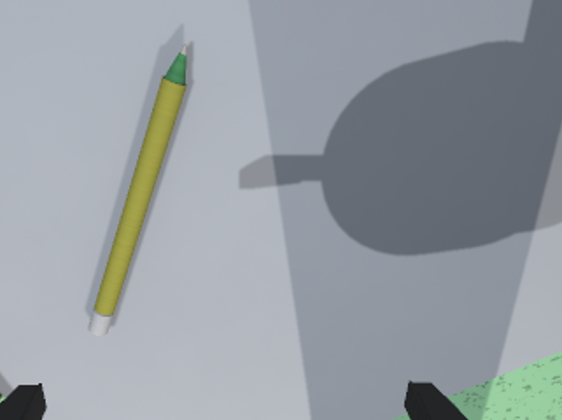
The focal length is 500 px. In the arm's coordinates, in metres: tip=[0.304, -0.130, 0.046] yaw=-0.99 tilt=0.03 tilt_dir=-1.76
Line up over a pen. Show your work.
Pen: at (140, 191)
Spot straight below the gripper: (220, 199)
Gap right in the image: about -0.033 m
Gap up in the image: about 0.008 m
Image right, in the arm's axes = (cos(yaw), sin(yaw)) = (cos(-0.99), sin(-0.99)) = (0.549, -0.836)
Image up, in the arm's axes = (-sin(yaw), cos(yaw)) = (0.836, 0.549)
Move = gap right * image right + gap up * image up = -0.033 * (0.549, -0.836) + 0.008 * (0.836, 0.549) = (-0.011, 0.032) m
Target = tip + move = (0.304, -0.130) + (-0.011, 0.032) = (0.293, -0.098) m
Distance to move = sqrt((-0.011)^2 + 0.032^2) = 0.034 m
Already lined up (within 0.02 m)? 0.034 >= 0.02, so no
